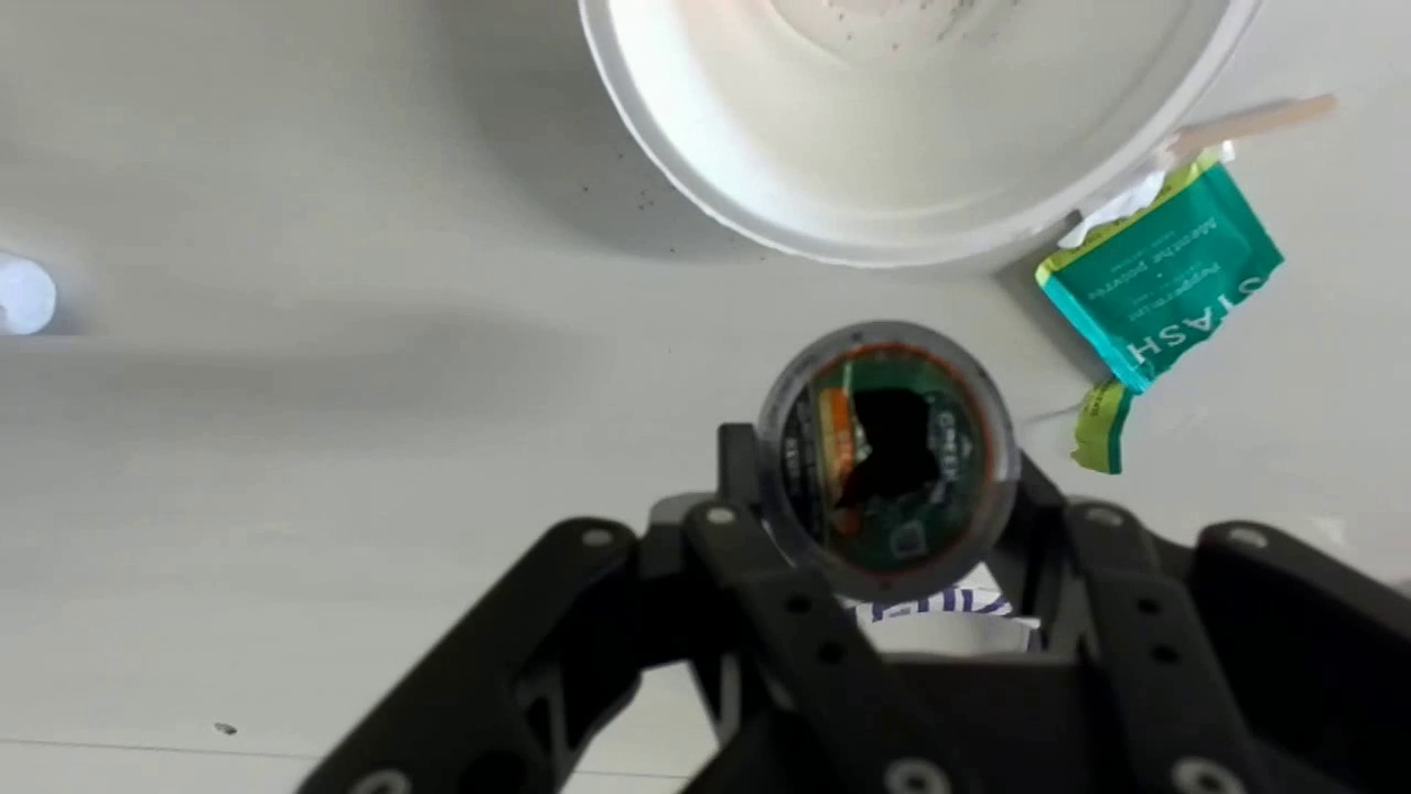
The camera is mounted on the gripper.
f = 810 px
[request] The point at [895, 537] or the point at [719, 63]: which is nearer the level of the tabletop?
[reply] The point at [719, 63].
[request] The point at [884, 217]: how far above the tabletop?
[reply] 4.8 cm.
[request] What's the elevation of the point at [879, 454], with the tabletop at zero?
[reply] 14.4 cm.
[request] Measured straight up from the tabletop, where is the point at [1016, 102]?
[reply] 2.1 cm.
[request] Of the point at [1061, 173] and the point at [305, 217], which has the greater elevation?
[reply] The point at [1061, 173].
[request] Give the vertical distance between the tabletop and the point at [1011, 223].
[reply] 5.1 cm.
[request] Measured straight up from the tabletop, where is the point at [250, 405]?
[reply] 0.0 cm.
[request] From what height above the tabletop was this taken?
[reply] 25.1 cm.
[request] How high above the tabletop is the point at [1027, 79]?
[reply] 1.7 cm.
